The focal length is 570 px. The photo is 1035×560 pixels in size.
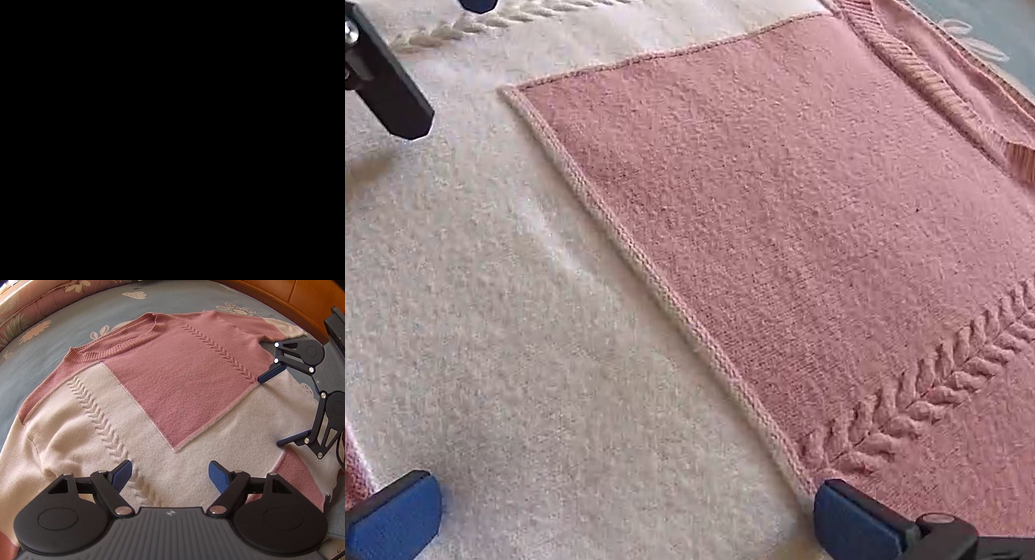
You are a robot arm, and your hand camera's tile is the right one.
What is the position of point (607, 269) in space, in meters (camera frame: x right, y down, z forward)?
(-0.025, -0.003, 0.180)

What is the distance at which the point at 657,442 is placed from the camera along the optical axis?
155mm

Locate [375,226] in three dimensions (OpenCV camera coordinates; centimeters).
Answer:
(-10.3, -2.0, 17.3)

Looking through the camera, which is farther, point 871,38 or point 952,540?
point 871,38

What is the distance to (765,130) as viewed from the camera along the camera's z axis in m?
0.229

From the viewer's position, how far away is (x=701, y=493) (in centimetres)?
15.0

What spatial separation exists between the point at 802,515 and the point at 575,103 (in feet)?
0.548

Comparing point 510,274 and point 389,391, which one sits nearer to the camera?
point 389,391

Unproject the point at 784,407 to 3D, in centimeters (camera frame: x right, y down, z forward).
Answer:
(2.8, 3.6, 16.7)

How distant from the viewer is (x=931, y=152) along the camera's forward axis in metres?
0.244

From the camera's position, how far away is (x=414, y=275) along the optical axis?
0.167 meters

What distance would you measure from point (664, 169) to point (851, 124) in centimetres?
9.2

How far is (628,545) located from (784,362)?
0.233ft

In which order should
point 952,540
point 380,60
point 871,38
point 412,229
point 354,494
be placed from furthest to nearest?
point 871,38 > point 412,229 > point 380,60 > point 354,494 > point 952,540

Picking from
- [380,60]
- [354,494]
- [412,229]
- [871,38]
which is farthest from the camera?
[871,38]

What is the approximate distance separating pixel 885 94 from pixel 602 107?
0.448 feet

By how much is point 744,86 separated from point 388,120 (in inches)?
5.68

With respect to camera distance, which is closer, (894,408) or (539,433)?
(539,433)

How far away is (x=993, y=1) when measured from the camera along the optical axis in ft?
1.291

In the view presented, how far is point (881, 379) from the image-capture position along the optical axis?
17.7 centimetres

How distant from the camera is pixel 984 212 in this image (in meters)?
0.230

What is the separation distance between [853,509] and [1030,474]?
0.098 meters

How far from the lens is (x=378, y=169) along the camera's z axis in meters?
0.185
